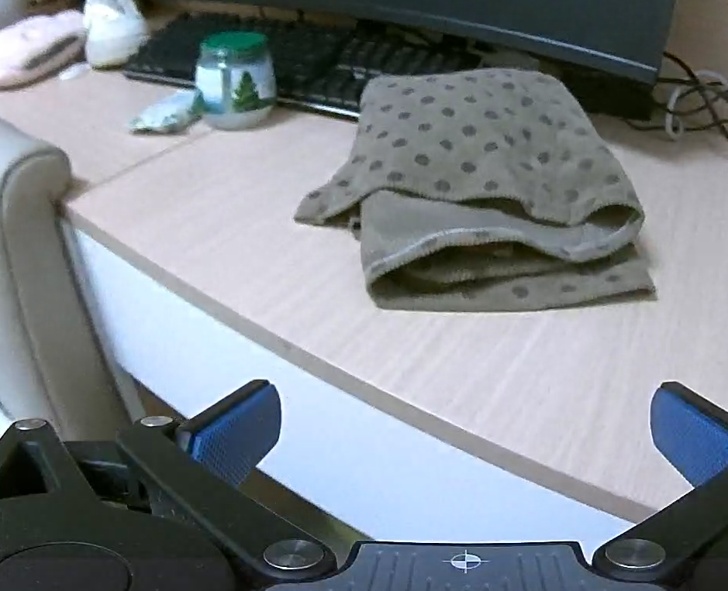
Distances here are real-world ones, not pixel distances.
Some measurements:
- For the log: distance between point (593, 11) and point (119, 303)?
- 18.8 inches
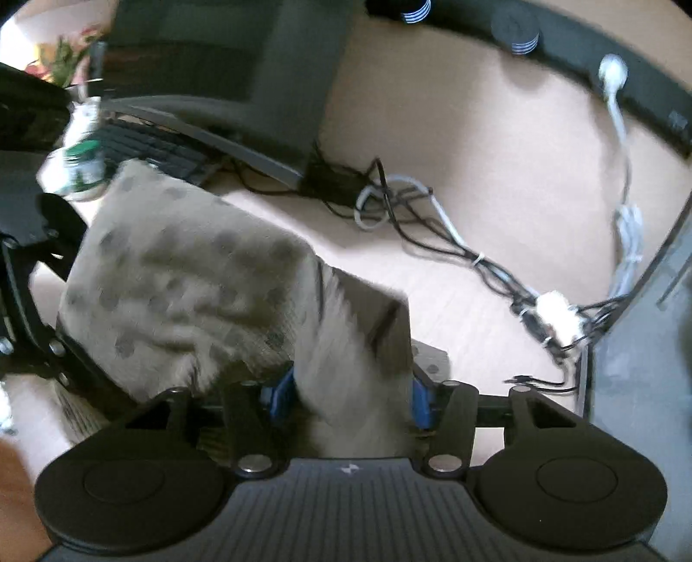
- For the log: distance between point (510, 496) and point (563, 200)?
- 15.6 inches
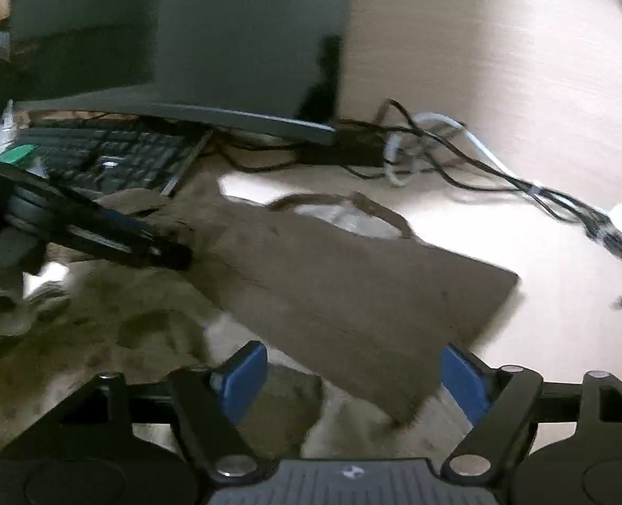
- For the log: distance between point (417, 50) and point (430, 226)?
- 8.8 inches
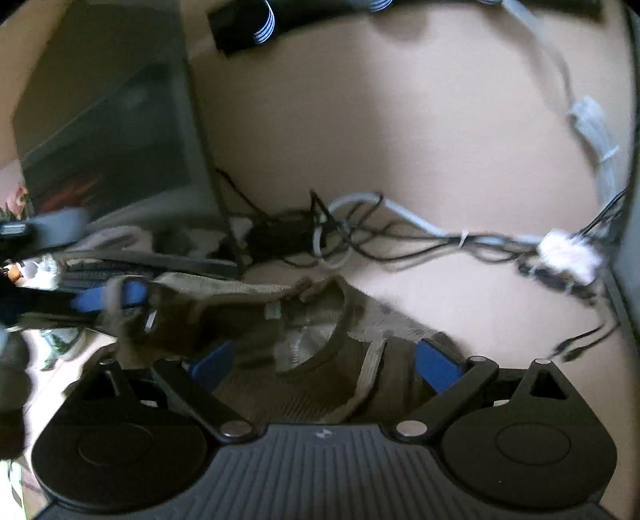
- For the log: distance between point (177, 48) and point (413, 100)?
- 9.6 inches
